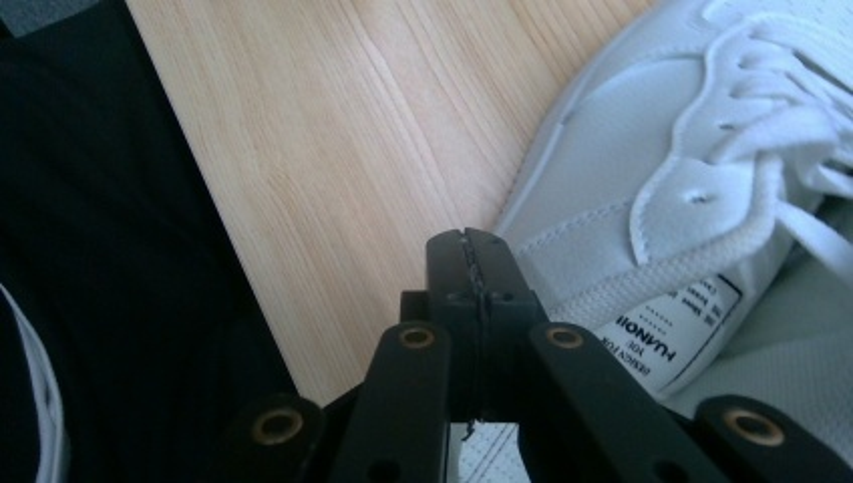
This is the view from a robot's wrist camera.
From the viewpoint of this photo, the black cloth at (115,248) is twenty-five centimetres away.
